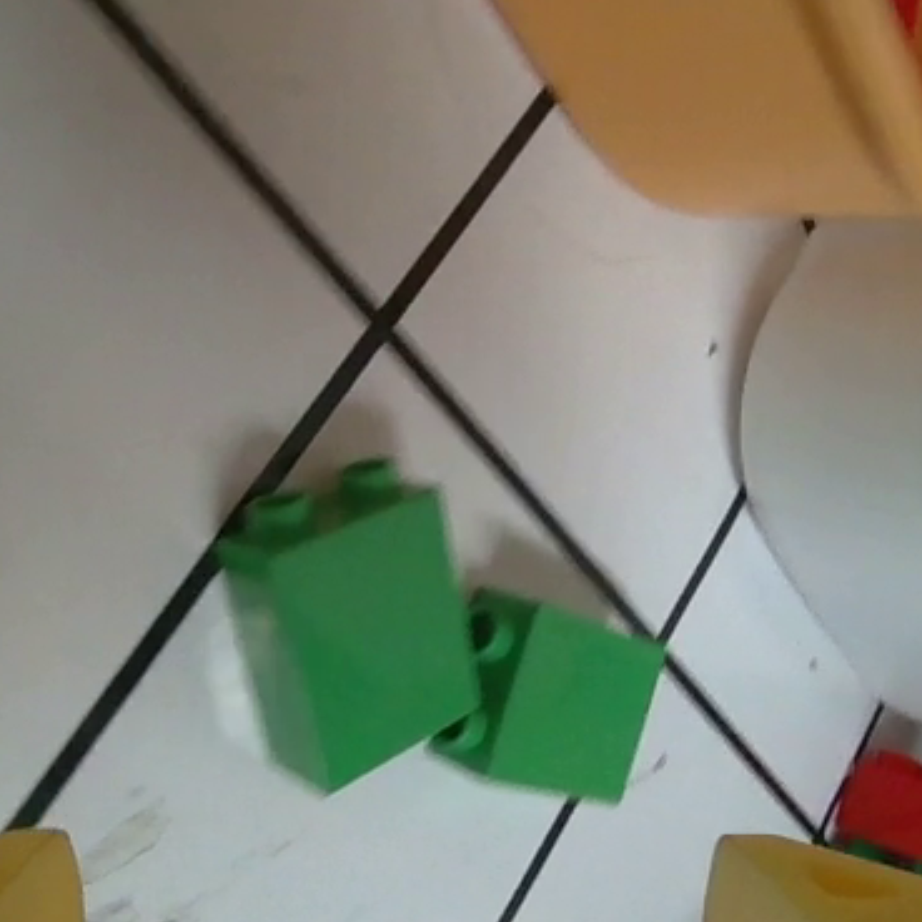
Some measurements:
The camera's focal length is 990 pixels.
Can I get the width of the dark green lego @ [341, 577] (cm)?

3.4 centimeters

What is the true 3D distance from the dark green lego @ [341, 577] to the white container @ [910, 349] (cm)?

11.3 centimeters

farther from camera: the dark green lego @ [341, 577] or the white container?

the white container

